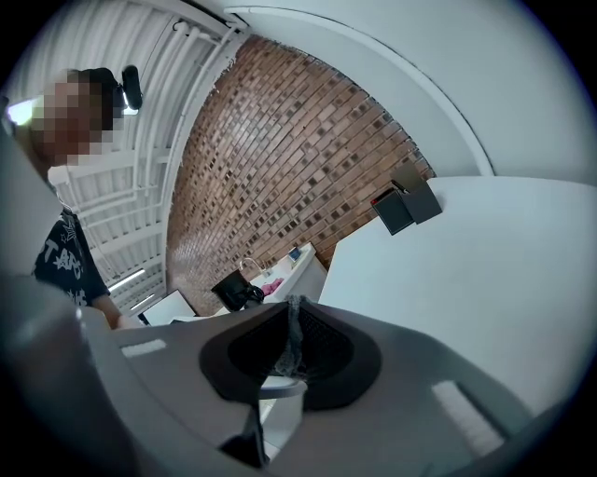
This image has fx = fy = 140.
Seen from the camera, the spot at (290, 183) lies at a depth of 85.4 centimetres.
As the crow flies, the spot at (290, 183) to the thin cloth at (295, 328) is 85.4 centimetres.
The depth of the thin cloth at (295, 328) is 9.5 centimetres.
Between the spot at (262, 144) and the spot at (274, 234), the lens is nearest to the spot at (262, 144).
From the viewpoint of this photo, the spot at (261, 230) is 108.2 centimetres away.
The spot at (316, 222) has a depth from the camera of 87.4 centimetres.
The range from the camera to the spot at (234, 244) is 128.1 centimetres.
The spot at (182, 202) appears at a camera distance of 147.7 centimetres.
